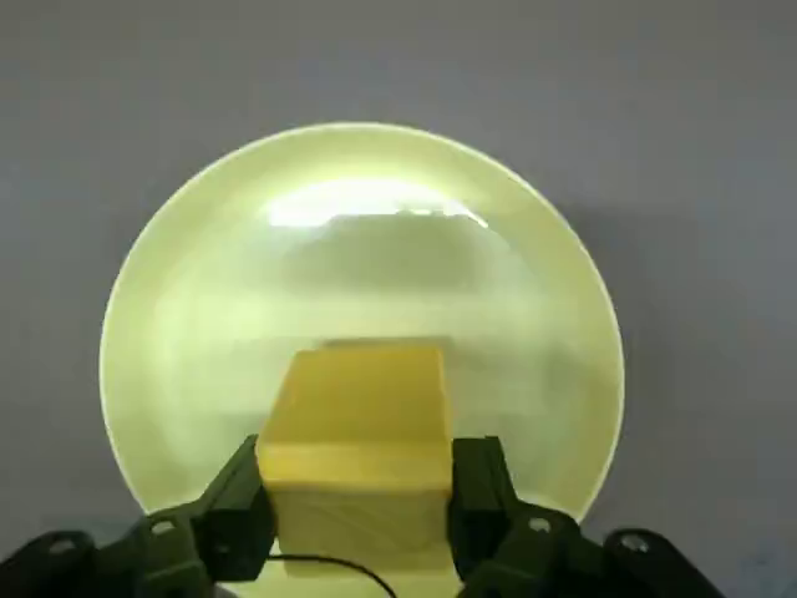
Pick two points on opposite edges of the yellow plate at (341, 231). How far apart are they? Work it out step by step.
Real size ≈ 17.6 cm
Edges: (105, 314), (615, 323)
Size in pixels = √((615 − 105)² + (323 − 314)²) = 510 px
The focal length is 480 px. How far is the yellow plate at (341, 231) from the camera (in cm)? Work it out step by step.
Distance = focal length × real size ÷ size in pixels = 480 × 17.6 ÷ 510 = 16.6 cm
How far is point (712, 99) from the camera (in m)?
0.168
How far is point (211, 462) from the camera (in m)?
0.186
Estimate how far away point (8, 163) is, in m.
0.177
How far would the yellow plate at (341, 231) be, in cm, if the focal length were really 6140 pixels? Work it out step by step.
Distance = focal length × real size ÷ size in pixels = 6140 × 17.6 ÷ 510 = 211.9 cm
